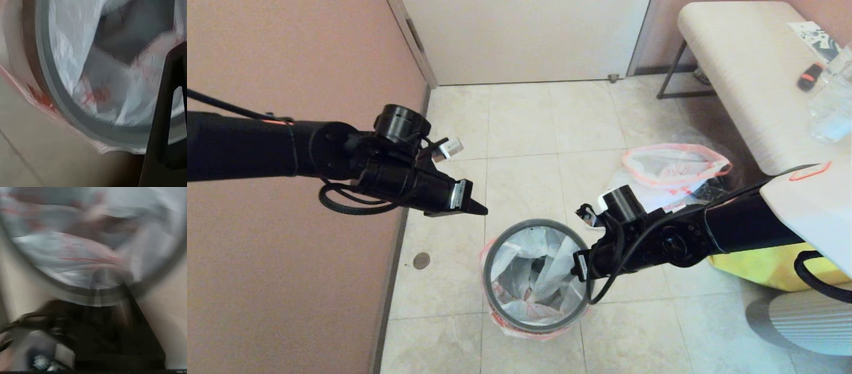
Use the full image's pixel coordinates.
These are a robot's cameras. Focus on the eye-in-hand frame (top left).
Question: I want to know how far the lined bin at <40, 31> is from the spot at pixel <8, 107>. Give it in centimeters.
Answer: Approximately 35.7 cm.

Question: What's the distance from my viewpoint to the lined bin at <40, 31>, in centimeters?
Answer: Approximately 26.0 cm.

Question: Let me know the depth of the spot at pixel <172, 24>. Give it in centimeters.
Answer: Approximately 42.6 cm.

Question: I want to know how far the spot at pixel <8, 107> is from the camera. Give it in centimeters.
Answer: Approximately 60.0 cm.

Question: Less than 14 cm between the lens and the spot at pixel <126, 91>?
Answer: Nope.

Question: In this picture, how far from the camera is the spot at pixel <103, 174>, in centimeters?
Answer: Approximately 74.7 cm.

